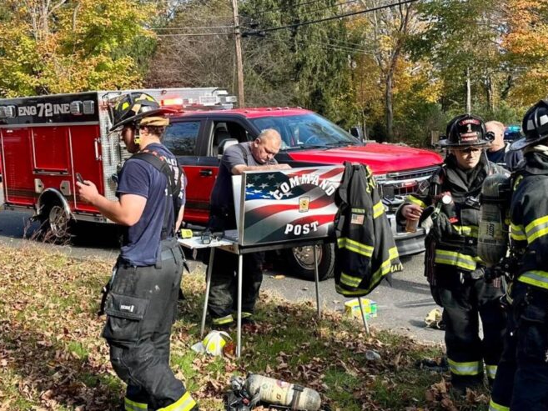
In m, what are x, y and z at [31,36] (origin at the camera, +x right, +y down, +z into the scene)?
(-8.10, -5.65, 21.15)

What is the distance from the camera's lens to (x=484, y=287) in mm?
4059

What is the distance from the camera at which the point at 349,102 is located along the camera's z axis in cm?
4065

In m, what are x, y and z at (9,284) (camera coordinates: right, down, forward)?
(-3.05, 0.91, 7.31)

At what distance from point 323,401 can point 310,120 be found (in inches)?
208

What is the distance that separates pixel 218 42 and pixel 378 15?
531 inches

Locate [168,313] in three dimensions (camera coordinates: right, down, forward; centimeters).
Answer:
(-60, 62, 366)

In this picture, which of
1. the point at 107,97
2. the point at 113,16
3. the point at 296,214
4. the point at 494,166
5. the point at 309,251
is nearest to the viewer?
the point at 494,166

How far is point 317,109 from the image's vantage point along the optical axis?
3788 cm

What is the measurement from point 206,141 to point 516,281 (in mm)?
6179

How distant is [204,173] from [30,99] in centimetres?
419

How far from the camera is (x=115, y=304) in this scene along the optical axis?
344cm

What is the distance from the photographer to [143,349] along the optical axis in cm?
349

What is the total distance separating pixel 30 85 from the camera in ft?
66.2

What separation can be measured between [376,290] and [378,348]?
7.13 feet

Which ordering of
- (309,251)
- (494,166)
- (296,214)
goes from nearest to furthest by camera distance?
(494,166) → (296,214) → (309,251)

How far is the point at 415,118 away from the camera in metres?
39.5

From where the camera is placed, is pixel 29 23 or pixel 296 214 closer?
pixel 296 214

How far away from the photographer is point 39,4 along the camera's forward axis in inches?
808

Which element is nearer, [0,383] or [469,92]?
[0,383]

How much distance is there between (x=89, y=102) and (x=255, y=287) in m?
5.39

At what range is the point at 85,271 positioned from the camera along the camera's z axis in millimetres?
8057

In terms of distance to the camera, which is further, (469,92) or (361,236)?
(469,92)
